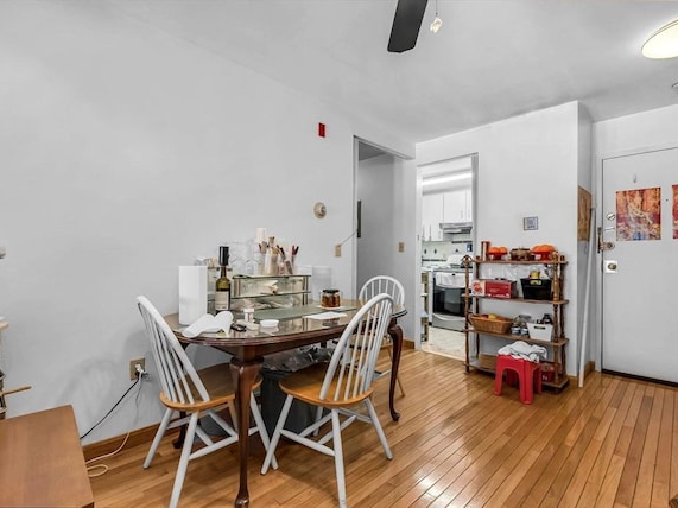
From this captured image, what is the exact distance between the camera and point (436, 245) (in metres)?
6.42

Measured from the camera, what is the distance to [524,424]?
7.37 ft

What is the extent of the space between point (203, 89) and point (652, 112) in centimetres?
381

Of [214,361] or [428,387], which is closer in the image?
[214,361]

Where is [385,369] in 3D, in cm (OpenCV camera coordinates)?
(44, 109, 325)

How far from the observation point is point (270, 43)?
225 cm

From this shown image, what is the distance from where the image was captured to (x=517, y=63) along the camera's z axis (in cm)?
238

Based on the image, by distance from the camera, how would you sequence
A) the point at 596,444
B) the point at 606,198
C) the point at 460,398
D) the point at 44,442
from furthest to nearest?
the point at 606,198, the point at 460,398, the point at 596,444, the point at 44,442

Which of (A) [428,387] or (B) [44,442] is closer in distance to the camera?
(B) [44,442]

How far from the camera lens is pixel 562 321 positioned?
9.80 ft

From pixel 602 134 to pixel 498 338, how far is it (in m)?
2.25

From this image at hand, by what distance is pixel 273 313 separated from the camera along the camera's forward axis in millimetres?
1983

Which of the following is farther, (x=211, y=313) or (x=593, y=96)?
(x=593, y=96)

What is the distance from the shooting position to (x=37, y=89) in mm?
1744

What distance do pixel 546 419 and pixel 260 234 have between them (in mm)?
2318

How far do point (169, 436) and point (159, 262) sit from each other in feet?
3.42

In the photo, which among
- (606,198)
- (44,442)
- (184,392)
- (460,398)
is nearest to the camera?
(44,442)

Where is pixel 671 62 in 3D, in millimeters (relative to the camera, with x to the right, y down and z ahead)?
(2298, -1323, 2322)

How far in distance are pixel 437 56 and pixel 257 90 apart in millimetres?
1312

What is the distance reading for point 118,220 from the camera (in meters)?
1.97

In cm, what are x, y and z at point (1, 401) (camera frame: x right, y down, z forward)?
(-135, 59, 143)

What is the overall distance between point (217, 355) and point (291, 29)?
2.14m

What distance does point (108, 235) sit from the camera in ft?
6.36
